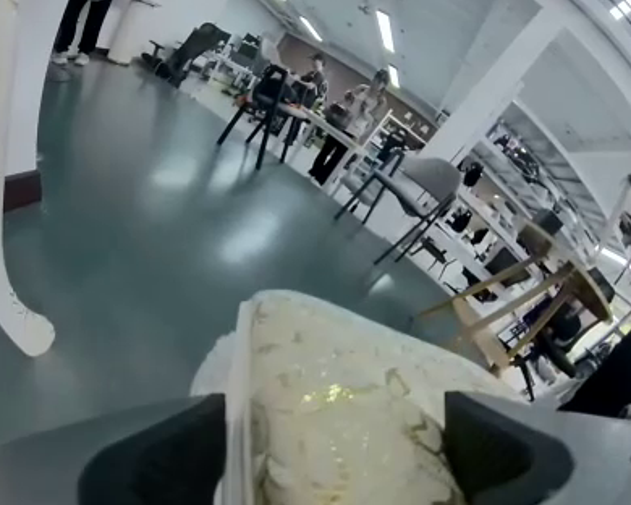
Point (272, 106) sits 4.5 ft from the camera.
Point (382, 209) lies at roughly 6.1 ft from the camera.
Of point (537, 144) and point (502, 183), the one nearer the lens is point (537, 144).
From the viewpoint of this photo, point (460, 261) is 6.9 ft away.
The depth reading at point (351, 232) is 5.4 ft.
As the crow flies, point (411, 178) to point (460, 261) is 3.6 ft.
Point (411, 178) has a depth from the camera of 5.2 ft.
